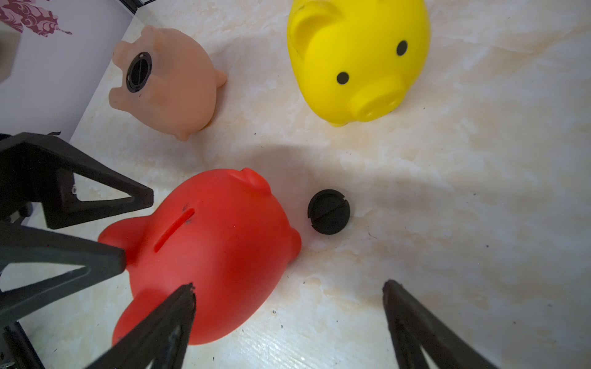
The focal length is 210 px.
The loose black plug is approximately 37 millimeters in width.
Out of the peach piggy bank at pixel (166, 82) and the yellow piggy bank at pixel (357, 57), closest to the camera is the yellow piggy bank.
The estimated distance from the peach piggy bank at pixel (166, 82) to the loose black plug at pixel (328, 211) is 207 millimeters.
